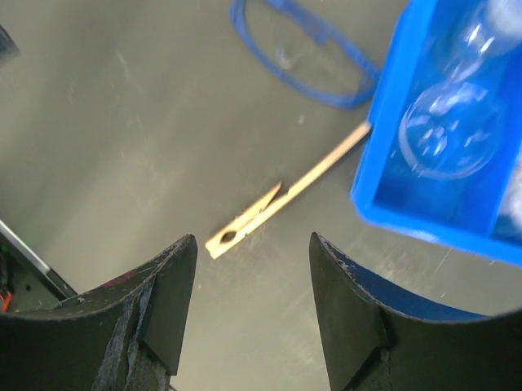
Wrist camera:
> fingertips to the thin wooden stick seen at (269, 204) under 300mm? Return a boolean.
true
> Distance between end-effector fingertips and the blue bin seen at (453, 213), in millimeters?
202mm
